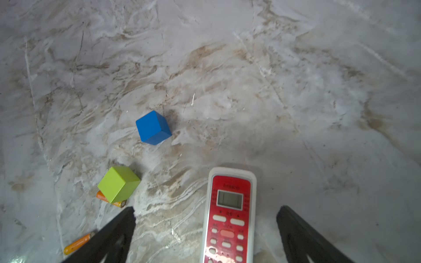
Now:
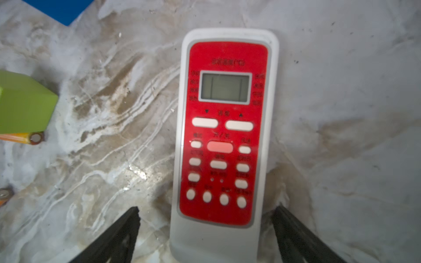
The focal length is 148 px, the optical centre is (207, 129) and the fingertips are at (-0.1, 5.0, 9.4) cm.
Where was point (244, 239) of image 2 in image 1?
out of view
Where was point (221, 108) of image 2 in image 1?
[228, 211]
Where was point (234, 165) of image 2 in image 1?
[235, 245]
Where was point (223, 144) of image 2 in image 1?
[229, 232]
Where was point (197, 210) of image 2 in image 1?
out of view
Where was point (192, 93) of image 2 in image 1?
[213, 200]
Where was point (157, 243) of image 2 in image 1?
out of view
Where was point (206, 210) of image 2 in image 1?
out of view
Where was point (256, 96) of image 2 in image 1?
[245, 206]
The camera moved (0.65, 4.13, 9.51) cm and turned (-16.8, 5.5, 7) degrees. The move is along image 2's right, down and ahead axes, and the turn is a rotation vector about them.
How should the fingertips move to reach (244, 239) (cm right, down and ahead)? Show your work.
In image 1: out of view, so can't triangulate
Depth: about 8.4 cm
Right of the camera: about 2.1 cm
Down from the camera: about 5.8 cm
Offset = (right, down, depth) - fingertips = (2.1, 5.8, 8.4) - (-0.1, 5.0, 9.4) = (2.2, 0.8, -1.0) cm
If I closed now, would that point be between the fingertips? maybe
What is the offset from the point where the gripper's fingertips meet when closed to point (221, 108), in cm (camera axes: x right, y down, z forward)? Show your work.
In image 1: (228, 211)
Lens distortion: small, but non-square pixels can throw off triangulation
Depth: about 8.4 cm
Right of the camera = (x - centre x) * depth / focal length = (221 - 207) * 8.4 / 148 = 0.8 cm
Down from the camera = (y - centre y) * depth / focal length = (108 - 129) * 8.4 / 148 = -1.2 cm
Offset = (right, down, depth) - fingertips = (0.8, -1.2, 8.4) - (-0.1, 5.0, 9.4) = (0.9, -6.2, -1.0) cm
If I closed now, would that point be between the fingertips? no
